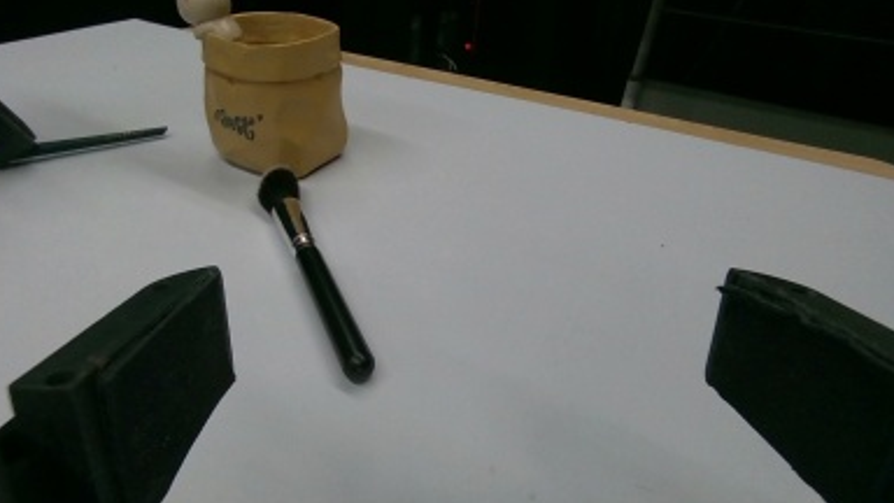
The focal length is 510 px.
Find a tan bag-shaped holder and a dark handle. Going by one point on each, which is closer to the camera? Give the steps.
Tan bag-shaped holder: at (278, 126), depth ≈ 27.7 cm
Dark handle: at (357, 359), depth ≈ 17.4 cm
Comparison: 17.4 < 27.7
Answer: dark handle
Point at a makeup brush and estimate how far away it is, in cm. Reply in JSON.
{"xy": [278, 187], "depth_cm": 26.2}
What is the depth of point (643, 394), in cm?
17.6
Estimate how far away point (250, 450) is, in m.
0.157
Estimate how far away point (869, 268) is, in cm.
23.7
